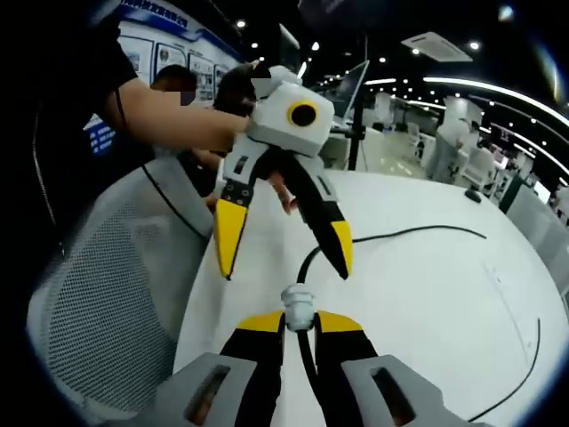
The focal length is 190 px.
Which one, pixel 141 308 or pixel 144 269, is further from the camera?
pixel 144 269

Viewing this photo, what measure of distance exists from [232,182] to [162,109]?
20.2 centimetres

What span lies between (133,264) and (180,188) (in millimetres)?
162

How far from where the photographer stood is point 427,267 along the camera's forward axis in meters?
0.276

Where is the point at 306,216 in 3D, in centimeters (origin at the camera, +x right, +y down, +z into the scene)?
(1.4, -0.4, 18.1)

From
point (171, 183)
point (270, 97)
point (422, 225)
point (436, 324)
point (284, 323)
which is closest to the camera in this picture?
point (284, 323)

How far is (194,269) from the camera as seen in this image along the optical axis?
0.271 meters

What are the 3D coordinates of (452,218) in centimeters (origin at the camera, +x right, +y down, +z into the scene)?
(49.0, -0.7, 42.0)

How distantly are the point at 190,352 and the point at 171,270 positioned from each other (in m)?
0.122

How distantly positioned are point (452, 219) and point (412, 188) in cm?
19.8

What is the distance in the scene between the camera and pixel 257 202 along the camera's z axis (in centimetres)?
43.2

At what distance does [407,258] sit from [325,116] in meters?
0.284

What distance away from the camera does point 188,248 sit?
0.276m

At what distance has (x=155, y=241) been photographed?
21.6cm

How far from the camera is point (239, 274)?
0.860 ft

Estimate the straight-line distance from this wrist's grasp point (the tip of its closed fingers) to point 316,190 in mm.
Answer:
102

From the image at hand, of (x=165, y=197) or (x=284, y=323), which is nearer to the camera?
(x=284, y=323)

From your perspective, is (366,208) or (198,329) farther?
(366,208)

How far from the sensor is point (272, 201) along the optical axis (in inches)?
17.11

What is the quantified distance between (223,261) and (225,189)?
0.055 m

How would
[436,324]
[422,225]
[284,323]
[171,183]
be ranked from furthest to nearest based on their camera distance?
[422,225], [171,183], [436,324], [284,323]

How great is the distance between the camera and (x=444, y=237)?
1.140ft

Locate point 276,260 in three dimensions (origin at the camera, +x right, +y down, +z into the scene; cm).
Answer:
(-2.4, 6.2, 29.0)

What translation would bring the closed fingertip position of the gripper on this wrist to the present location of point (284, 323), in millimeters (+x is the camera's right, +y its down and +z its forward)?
(-8, -1, -26)

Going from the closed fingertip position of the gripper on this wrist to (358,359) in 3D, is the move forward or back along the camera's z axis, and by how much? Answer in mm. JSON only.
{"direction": "back", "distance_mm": 72}

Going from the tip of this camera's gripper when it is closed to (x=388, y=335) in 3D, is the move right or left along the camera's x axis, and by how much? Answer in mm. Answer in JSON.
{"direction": "right", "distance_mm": 121}

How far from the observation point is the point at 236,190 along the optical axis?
0.141 m
